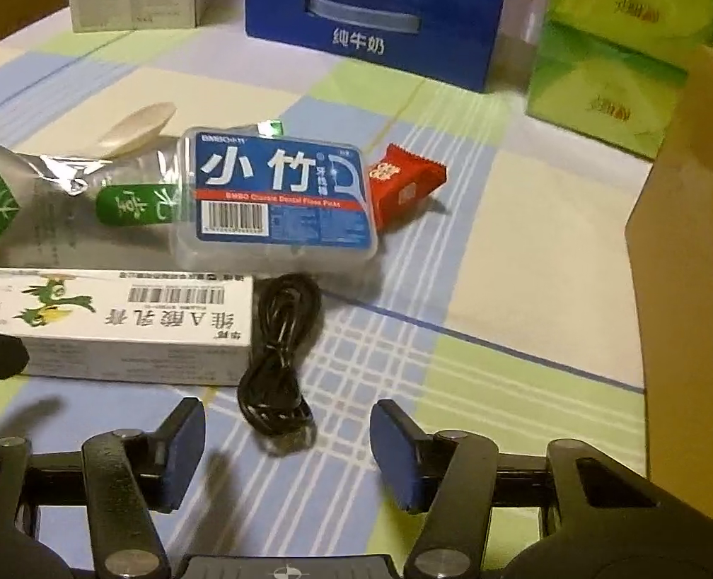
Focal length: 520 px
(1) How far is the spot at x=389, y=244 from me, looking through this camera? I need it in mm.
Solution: roughly 267 millimetres
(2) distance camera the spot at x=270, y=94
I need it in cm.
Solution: roughly 36.8 centimetres
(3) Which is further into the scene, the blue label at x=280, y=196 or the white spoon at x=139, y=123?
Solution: the white spoon
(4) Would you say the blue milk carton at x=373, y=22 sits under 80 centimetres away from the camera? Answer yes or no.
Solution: yes
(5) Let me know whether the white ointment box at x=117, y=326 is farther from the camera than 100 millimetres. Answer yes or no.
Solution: yes
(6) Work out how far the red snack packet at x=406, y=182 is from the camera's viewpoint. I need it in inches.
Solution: roughly 10.3 inches
